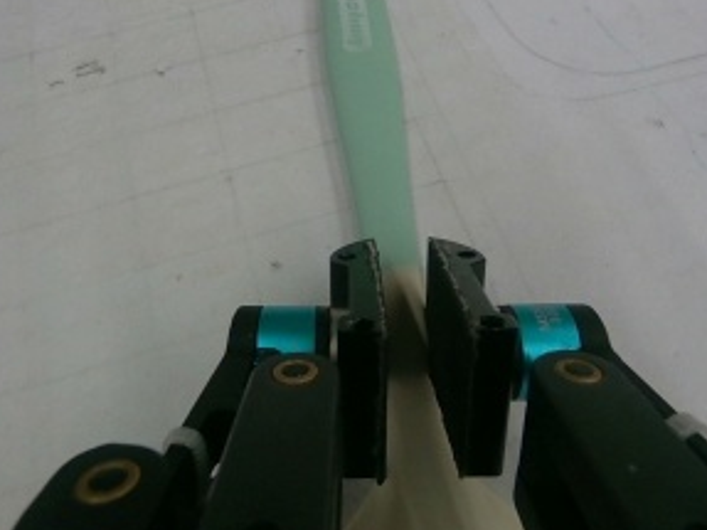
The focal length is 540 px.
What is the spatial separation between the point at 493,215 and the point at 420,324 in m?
0.04

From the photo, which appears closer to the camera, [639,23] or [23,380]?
[23,380]

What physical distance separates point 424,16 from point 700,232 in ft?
0.29

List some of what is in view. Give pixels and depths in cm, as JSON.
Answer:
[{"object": "utensil", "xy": [360, 72], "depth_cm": 13.8}]

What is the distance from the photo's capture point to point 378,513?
0.08m

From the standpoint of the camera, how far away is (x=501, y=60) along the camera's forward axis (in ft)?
0.46

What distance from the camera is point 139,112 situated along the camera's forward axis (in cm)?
13.7

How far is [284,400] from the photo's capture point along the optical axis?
62 mm

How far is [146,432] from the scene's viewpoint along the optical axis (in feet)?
0.33

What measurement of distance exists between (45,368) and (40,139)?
2.46 inches

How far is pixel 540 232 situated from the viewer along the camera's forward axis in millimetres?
117

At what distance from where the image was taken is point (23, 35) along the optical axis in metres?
0.15

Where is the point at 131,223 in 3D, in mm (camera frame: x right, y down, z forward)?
(-51, -10, 122)

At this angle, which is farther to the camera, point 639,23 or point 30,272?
point 639,23

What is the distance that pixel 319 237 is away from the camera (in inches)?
4.66

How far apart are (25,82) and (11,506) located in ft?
0.36

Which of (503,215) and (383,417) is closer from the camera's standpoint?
(383,417)

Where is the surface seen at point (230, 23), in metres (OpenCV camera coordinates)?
(-0.035, -0.068, 0.150)
